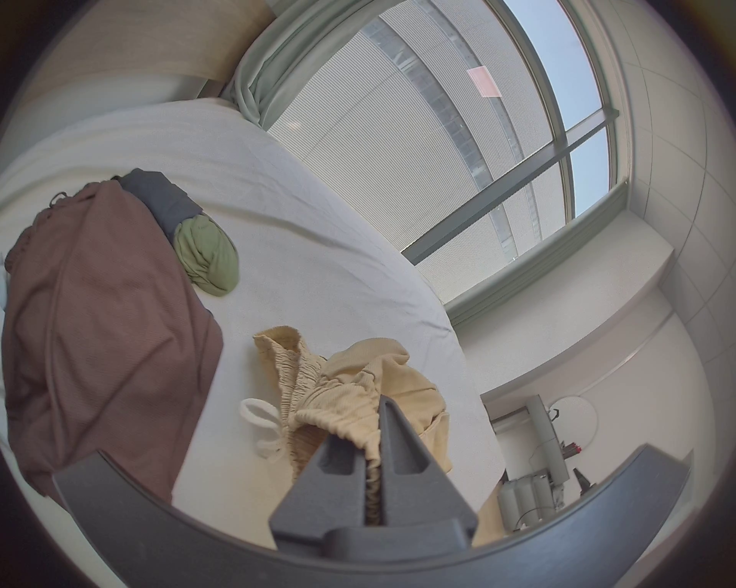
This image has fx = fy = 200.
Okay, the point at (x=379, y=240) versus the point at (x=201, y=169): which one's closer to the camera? The point at (x=201, y=169).
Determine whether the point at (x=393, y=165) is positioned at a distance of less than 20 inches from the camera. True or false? False.
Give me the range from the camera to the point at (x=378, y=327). About 22 inches.
